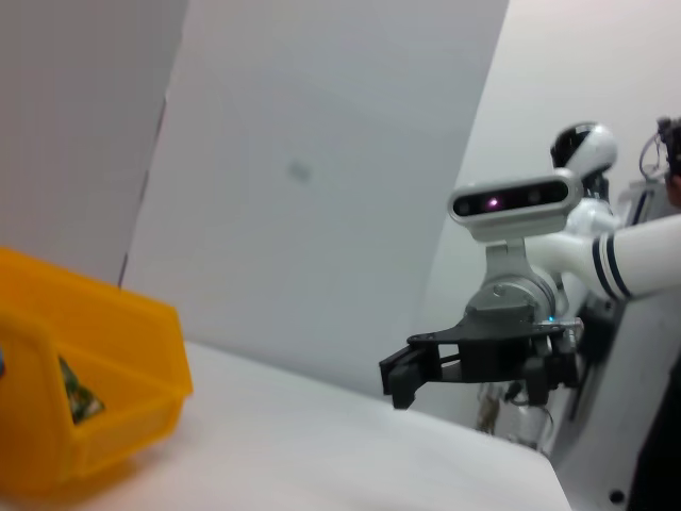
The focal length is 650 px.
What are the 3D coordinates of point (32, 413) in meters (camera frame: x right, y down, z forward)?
(-0.184, 0.095, 0.400)

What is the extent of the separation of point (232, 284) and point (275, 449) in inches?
12.34

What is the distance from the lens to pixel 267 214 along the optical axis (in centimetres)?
85.4

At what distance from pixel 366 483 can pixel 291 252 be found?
35.7 centimetres

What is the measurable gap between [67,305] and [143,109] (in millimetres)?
347

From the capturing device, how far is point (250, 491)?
506mm

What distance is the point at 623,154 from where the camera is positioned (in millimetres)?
2373

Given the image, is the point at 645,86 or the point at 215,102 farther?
the point at 645,86

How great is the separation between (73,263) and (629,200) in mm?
1724

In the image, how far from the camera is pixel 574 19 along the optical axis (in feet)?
7.853

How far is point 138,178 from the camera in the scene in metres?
0.850

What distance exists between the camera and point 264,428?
639mm

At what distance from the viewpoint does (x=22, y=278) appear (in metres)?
0.558

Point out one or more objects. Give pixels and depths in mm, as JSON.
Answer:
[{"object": "desk", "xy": [351, 452], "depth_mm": 634}]

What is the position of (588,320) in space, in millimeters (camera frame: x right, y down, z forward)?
(743, 183, 1899)

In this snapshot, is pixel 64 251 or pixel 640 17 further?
pixel 640 17

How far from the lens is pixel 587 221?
5.974ft

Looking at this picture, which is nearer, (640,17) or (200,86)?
(200,86)
